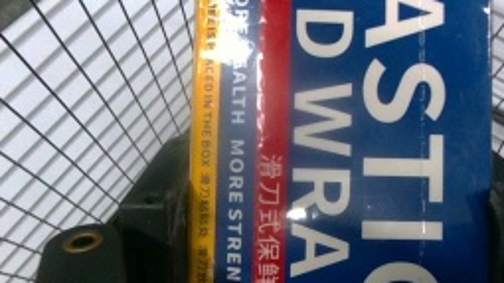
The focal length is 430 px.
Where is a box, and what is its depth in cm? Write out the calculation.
Location: (340, 99)
Edges: (192, 144), (489, 144)
Size in pixels = 489 - 192 = 297 px
Physical size ≈ 4.6 cm
Distance = focal length · physical size / size in pixels = 430 · 4.6 / 297 = 6.7 cm
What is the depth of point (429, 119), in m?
0.065
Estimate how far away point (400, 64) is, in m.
0.066
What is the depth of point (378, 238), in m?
0.064
